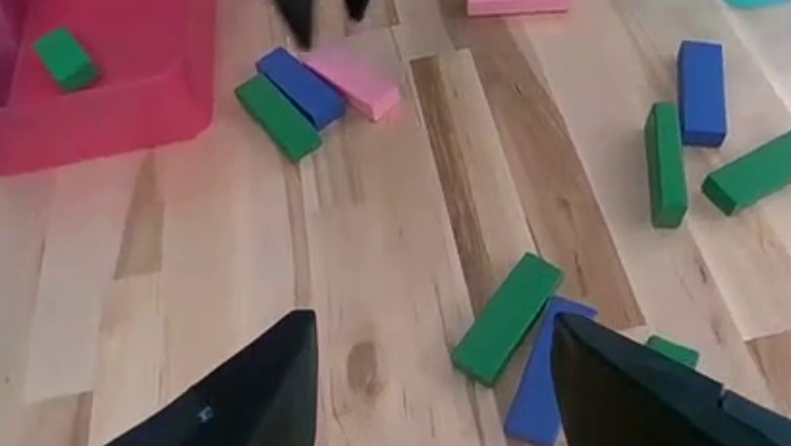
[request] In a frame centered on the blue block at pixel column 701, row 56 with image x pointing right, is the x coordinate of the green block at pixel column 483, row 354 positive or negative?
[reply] Negative.
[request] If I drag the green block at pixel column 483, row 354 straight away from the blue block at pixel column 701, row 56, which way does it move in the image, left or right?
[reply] Left.
